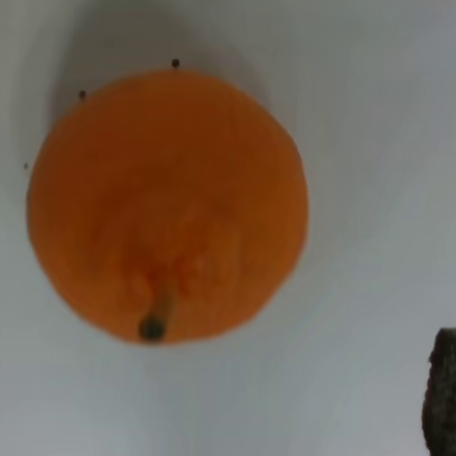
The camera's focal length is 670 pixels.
Prompt: Check the distance from my fingertips to the orange near (x=168, y=205). Measure in inches. Round it.
Response: About 2 inches.

